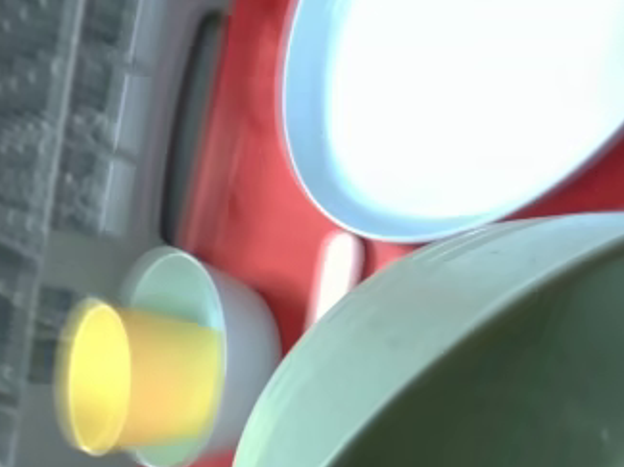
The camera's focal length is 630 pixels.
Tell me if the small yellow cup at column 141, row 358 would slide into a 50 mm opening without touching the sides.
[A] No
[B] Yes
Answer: A
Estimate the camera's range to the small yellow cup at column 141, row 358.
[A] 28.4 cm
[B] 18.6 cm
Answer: A
